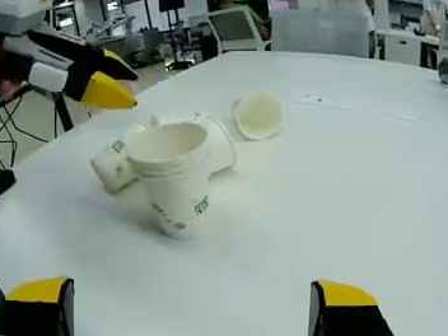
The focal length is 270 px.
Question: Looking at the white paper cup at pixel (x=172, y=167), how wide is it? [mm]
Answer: About 58 mm

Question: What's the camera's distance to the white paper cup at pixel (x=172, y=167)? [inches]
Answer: About 8.3 in

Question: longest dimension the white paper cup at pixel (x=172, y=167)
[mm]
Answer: About 111 mm

